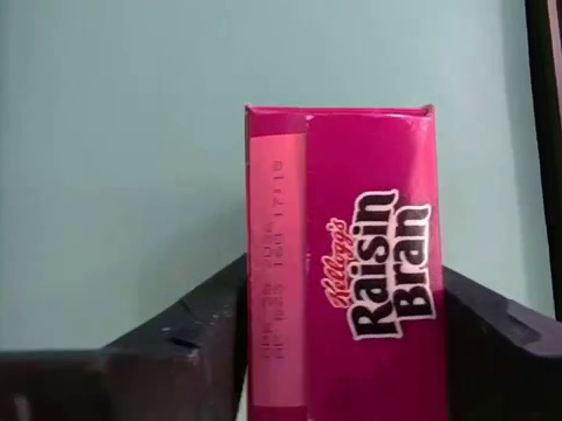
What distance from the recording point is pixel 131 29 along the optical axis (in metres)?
0.185

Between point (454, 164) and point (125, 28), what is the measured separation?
0.178 metres

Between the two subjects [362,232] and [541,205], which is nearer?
[362,232]

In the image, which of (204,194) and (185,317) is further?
(204,194)

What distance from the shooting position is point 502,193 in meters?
0.199

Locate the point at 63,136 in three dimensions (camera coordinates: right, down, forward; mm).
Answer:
(-96, -33, 176)

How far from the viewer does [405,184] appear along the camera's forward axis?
8.0 cm

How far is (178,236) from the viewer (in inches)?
6.96

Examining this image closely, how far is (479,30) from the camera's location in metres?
0.209

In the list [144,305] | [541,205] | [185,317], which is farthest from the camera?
[541,205]

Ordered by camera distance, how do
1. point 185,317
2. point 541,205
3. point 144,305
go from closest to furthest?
point 185,317 → point 144,305 → point 541,205

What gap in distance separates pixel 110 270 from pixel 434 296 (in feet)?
0.467

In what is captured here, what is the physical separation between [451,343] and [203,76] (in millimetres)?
161

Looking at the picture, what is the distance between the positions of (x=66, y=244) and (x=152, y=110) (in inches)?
2.80

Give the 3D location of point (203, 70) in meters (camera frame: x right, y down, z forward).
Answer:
(-0.037, -0.068, 0.187)

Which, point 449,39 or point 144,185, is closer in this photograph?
point 144,185

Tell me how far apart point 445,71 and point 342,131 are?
15.7cm

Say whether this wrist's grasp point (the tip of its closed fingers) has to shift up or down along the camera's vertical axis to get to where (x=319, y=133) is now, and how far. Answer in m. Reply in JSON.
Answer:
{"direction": "up", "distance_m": 0.035}

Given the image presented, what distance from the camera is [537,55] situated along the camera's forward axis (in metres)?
0.211

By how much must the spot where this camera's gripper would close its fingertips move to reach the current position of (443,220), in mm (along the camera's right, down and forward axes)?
(67, -14, 86)

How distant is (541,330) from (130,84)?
184 millimetres

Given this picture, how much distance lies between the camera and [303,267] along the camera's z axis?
8.0cm

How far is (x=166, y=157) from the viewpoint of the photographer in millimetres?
180

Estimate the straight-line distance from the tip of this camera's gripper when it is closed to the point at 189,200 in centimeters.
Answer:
9.6

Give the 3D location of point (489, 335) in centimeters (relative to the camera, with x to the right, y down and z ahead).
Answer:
(3.6, 2.2, 6.3)

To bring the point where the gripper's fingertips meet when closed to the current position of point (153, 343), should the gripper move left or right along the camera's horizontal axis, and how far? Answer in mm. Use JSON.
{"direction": "left", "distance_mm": 38}

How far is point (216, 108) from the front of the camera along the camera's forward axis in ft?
0.610
